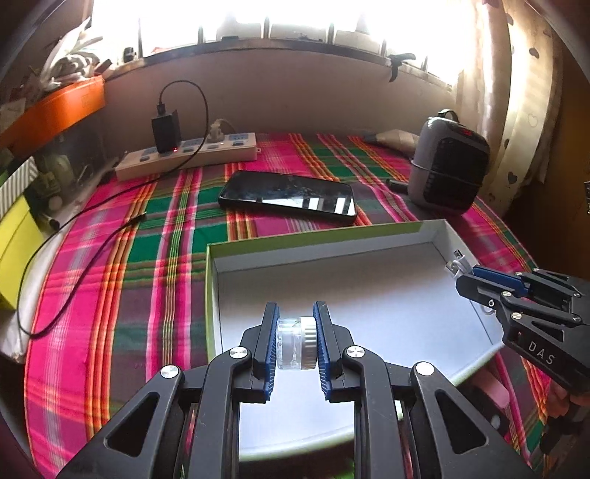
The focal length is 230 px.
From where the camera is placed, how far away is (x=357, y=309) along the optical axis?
0.577 ft

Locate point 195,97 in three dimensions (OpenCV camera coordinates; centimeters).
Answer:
(-20.8, -32.1, 36.6)

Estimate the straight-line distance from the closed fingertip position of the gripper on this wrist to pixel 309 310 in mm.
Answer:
46

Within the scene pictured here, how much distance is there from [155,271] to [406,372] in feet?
0.697

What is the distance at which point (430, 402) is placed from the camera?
4.8 centimetres

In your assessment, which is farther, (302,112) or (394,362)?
(302,112)

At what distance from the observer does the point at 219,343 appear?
0.140m

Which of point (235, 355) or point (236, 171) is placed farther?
point (236, 171)

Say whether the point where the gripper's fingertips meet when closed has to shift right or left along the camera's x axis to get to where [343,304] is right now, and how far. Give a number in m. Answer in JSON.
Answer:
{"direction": "right", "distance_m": 0.039}

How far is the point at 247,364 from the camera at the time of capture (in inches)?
2.91

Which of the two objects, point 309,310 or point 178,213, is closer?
point 309,310

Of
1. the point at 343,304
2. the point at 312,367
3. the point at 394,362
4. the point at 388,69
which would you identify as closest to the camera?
the point at 312,367

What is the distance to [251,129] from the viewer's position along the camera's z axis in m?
0.446

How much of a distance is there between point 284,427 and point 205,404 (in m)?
0.093

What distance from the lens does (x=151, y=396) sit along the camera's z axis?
51mm

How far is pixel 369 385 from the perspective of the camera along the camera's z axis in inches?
2.36

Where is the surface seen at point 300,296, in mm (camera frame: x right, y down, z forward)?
(4, 36, 181)

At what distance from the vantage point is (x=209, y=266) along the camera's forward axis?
0.517 ft

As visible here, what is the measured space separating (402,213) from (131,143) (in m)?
0.560

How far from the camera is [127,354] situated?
0.130 m

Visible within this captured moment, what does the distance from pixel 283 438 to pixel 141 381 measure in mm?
109

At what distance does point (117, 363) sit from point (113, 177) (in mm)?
364

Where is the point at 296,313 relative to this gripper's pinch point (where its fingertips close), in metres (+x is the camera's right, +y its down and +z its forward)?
(0.001, 0.013, 0.040)

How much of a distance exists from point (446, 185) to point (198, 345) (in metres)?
0.333

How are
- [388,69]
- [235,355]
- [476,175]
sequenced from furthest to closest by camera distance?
[388,69]
[476,175]
[235,355]

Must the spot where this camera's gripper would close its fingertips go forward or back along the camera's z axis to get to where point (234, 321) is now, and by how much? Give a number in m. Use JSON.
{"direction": "forward", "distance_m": 0.031}

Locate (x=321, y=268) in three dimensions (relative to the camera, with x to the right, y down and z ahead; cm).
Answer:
(2.3, 1.5, 20.2)
